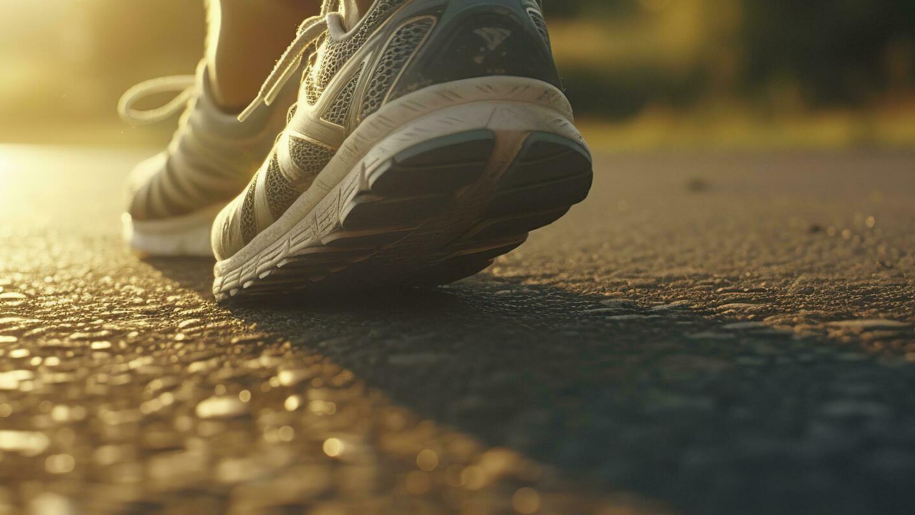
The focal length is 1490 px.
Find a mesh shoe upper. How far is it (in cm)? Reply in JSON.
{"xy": [390, 65], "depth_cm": 70.2}
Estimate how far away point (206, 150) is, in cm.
98.3
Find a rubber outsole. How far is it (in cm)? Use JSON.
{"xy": [431, 215], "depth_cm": 67.6}
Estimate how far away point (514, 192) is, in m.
0.680
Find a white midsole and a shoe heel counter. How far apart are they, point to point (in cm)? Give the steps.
White midsole: at (399, 136), depth: about 67.2 cm
Shoe heel counter: at (471, 36), depth: about 69.3 cm
Difference in the image plane: about 5.8 cm
Depth difference = 69.3 - 67.2 = 2.1 cm
Total distance = sqrt(difference in the image plane^2 + depth difference^2) = sqrt(5.8^2 + 2.1^2) = 6.2 cm
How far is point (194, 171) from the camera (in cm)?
99.7
